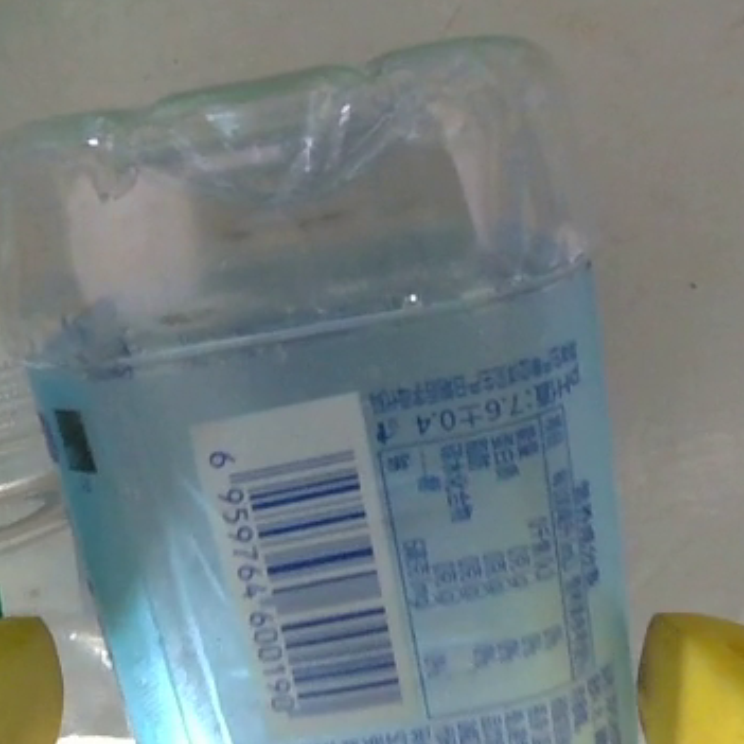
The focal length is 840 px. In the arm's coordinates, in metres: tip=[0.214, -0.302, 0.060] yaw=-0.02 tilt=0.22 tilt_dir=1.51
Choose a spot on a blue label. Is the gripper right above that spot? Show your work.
Blue label: pixel (312, 477)
Going straight down, the gripper lands at: (347, 658)
Offset right in the picture ≈ -0.003 m
Offset up in the picture ≈ 0.029 m
Picture right, in the arm's axes = (cos(yaw), sin(yaw)) = (cos(-0.02), sin(-0.02)) = (1.000, -0.020)
Picture up, in the arm's axes = (-sin(yaw), cos(yaw)) = (0.020, 1.000)
Move = offset right * picture right + offset up * picture up = -0.003 * (1.000, -0.020) + 0.029 * (0.020, 1.000) = (-0.002, 0.029) m
New position = tip + move = (0.214, -0.302) + (-0.002, 0.029) = (0.212, -0.273) m
Length of the move = sqrt((-0.002)^2 + 0.029^2) = 0.029 m
Lined up (within 0.02 m)? 0.029 >= 0.02, so no
